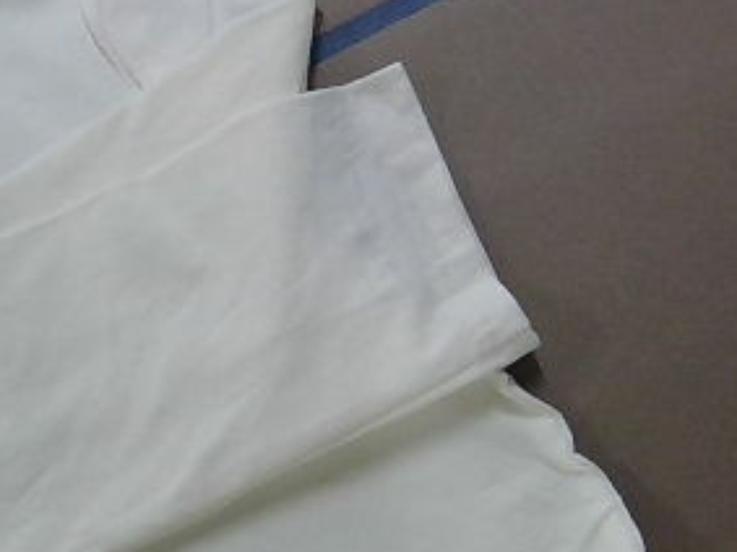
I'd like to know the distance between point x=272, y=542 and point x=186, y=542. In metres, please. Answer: 0.030
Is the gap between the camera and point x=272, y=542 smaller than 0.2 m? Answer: No
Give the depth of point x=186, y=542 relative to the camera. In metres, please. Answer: 0.404
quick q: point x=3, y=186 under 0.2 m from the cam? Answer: No
